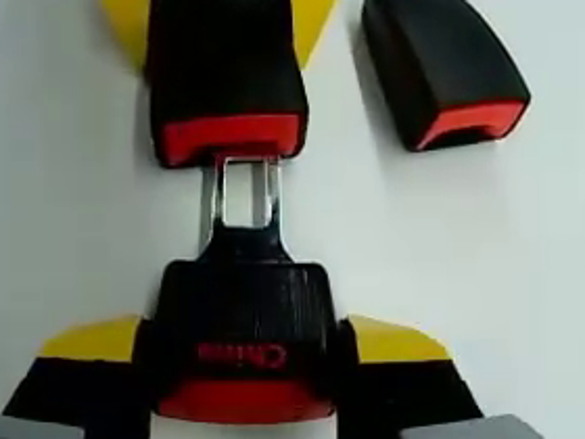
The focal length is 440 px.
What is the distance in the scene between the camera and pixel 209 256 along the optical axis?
0.436 ft

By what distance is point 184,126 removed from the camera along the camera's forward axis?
0.128m

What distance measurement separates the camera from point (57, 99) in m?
0.154

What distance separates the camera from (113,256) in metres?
0.138

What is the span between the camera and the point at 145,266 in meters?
0.139

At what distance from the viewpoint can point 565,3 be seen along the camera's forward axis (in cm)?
22.9

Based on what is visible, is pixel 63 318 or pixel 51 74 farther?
pixel 51 74

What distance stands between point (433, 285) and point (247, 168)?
0.078 metres

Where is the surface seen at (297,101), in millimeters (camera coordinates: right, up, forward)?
(2, 36, 134)

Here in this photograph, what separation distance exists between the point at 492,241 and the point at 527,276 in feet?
0.072

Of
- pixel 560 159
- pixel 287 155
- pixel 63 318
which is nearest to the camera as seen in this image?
pixel 63 318

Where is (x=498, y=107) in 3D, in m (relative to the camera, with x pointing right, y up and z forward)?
(0.078, 0.037, 0.149)

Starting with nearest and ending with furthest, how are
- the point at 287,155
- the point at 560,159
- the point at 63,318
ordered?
the point at 63,318, the point at 287,155, the point at 560,159

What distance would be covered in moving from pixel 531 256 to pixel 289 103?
0.378ft

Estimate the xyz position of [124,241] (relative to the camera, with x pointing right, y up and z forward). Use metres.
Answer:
(-0.055, -0.009, 0.140)

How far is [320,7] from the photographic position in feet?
0.484

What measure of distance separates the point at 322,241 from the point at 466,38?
0.096 m

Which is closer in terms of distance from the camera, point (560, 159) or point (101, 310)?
point (101, 310)

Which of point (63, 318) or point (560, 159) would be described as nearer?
point (63, 318)

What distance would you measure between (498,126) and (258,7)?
0.342 feet

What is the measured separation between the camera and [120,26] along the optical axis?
13.7 centimetres

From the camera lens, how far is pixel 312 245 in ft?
0.493
